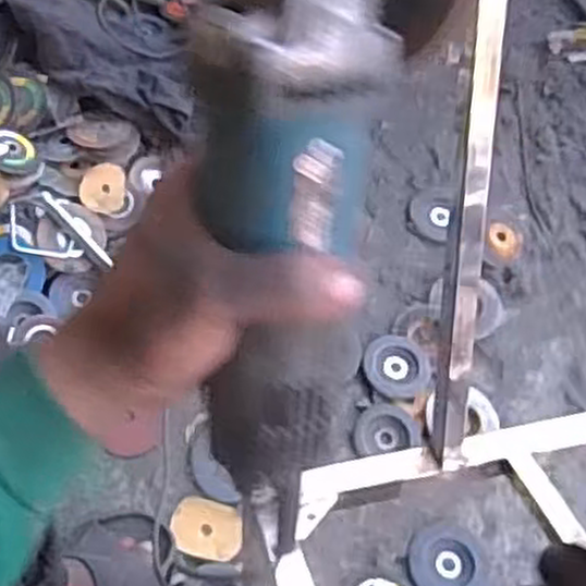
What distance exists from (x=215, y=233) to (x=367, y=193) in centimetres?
101.7

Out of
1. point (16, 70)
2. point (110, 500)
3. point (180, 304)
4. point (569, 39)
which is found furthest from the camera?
point (569, 39)

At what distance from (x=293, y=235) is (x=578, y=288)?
1.076m

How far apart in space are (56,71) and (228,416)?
3.279 ft

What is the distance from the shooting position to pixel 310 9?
274mm

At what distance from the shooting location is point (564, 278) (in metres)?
1.310

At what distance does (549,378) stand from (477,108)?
2.552 feet

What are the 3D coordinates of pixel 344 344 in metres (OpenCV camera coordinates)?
(0.068, 0.068, 1.187)

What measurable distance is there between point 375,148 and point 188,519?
2.029ft

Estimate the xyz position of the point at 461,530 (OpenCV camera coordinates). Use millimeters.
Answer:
(203, 289, 1118)

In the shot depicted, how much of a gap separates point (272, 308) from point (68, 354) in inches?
3.25

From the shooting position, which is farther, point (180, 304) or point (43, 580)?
point (43, 580)

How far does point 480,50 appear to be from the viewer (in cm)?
50.2

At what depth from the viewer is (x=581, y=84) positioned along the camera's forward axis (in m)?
1.444

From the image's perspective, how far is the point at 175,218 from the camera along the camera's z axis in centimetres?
32.0

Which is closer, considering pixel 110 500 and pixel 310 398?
pixel 310 398

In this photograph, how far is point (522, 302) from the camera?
4.190ft

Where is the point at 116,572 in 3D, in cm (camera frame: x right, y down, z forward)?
(-20.1, 31.1, 97.4)

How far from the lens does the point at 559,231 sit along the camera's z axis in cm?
133.9

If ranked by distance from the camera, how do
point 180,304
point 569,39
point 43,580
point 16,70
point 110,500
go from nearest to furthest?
point 180,304, point 43,580, point 110,500, point 16,70, point 569,39

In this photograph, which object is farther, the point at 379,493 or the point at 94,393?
the point at 379,493

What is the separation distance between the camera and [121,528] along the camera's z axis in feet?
3.297

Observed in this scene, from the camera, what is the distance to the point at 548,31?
4.945 ft
